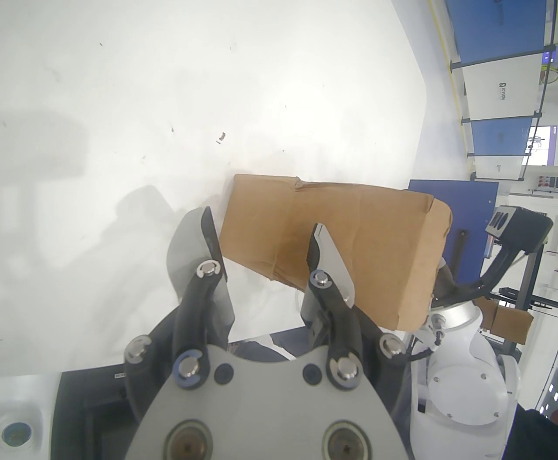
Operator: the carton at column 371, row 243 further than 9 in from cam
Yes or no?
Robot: No
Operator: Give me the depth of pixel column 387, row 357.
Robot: Around 2.7 in
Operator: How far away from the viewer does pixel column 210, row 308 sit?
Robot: Around 3.2 in
